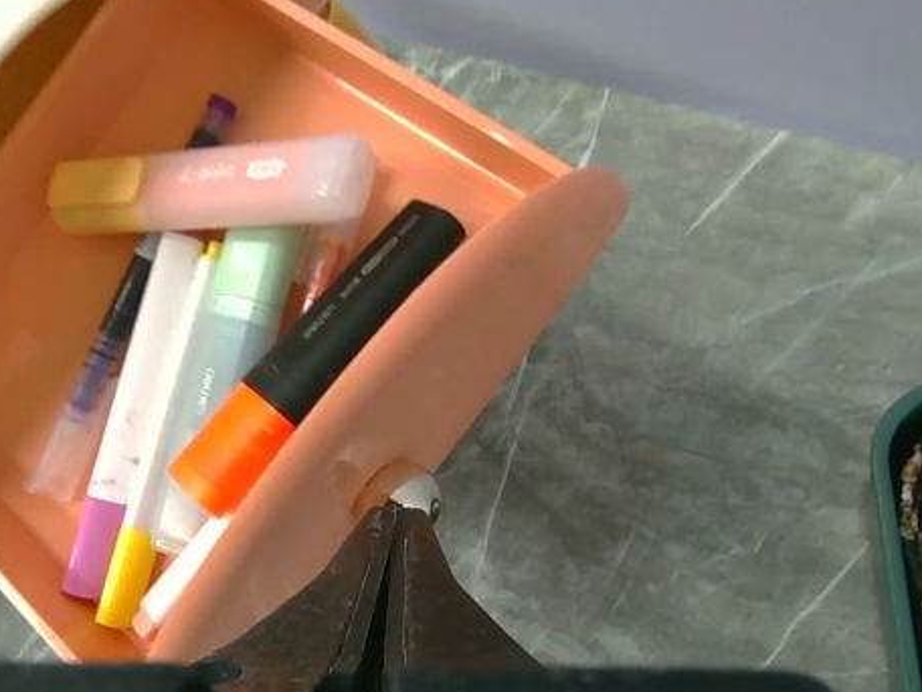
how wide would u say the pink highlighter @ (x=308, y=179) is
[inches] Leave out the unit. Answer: 0.9
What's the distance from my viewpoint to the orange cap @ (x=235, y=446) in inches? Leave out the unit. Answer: 8.4
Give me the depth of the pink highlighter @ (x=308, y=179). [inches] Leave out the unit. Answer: 8.5
